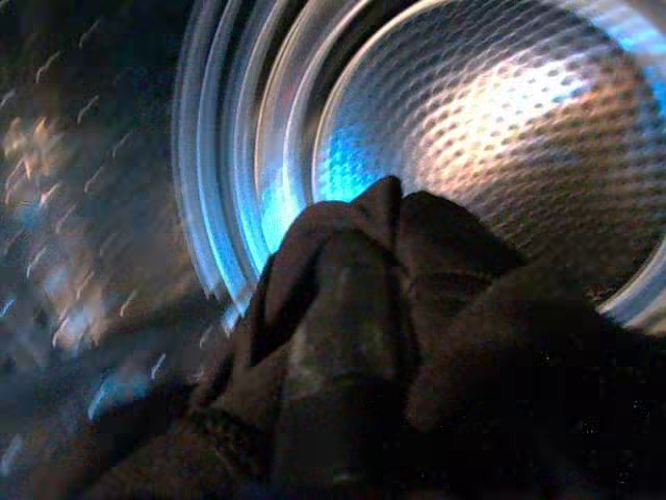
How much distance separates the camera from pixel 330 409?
0.063 metres

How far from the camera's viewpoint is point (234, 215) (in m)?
0.440

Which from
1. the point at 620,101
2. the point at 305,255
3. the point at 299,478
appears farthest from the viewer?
the point at 620,101

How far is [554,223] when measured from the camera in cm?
35.1

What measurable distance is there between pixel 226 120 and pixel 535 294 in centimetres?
40.7

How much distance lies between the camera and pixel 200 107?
409 mm

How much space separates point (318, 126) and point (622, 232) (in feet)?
0.936

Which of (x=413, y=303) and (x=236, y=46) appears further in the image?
(x=236, y=46)

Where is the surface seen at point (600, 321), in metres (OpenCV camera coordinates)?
(0.038, 0.011, 0.060)

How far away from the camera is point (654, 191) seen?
308 mm

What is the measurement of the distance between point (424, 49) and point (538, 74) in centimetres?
9.9

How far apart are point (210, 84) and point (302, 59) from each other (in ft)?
0.300

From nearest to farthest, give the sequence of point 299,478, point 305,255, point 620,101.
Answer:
1. point 299,478
2. point 305,255
3. point 620,101

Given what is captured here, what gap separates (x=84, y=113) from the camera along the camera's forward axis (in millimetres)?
377

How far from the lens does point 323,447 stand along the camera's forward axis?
60 mm

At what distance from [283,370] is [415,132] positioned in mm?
357

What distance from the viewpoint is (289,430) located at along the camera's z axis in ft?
0.202

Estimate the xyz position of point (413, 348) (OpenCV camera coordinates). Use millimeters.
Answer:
(13, 16, 66)

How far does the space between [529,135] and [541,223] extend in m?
0.074

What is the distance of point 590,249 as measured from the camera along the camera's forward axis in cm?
33.9

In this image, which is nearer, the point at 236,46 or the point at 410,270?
the point at 410,270

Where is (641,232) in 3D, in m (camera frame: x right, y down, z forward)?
(0.240, -0.010, 0.325)

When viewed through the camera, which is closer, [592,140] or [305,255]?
[305,255]
